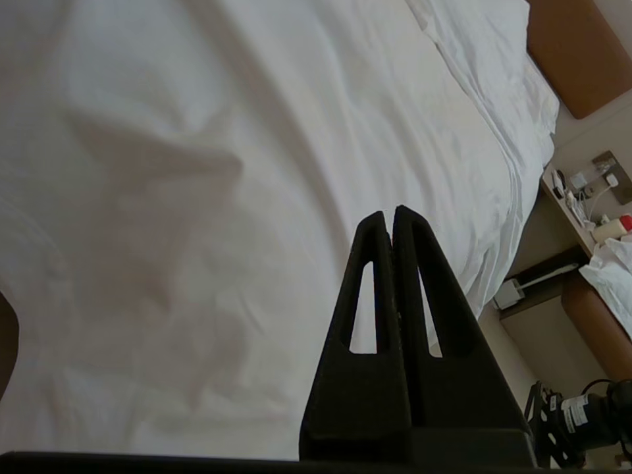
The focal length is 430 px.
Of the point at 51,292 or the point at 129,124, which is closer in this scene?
the point at 129,124

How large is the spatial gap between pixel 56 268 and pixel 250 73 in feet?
0.58

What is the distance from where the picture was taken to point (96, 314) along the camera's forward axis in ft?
0.84

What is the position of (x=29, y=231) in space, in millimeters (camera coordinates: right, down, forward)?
(-170, -3, 269)

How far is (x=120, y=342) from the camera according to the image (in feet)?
0.81

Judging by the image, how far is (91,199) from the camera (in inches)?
10.21

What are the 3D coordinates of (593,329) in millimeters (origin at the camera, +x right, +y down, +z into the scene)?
(1051, 350, 1522)

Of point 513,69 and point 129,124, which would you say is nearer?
point 129,124

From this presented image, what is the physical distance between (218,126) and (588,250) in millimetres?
1834

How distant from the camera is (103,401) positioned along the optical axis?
0.768 feet

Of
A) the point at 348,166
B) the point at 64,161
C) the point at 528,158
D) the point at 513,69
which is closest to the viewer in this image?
the point at 64,161

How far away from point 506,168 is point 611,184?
142.5 cm

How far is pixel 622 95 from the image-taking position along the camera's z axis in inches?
68.23

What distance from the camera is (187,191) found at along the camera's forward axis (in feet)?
0.81

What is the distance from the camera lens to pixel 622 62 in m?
1.70

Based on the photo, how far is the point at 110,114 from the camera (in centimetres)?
24.5

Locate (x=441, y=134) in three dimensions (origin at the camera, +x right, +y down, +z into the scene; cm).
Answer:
(17.1, -13.9, 56.8)

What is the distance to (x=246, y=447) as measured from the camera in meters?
0.22

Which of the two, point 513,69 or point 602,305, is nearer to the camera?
point 513,69

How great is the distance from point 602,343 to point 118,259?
177.9 centimetres

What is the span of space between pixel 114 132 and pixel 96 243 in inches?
2.58

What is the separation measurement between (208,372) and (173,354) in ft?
0.07

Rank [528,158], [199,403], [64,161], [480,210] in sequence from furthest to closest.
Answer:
[528,158]
[480,210]
[64,161]
[199,403]
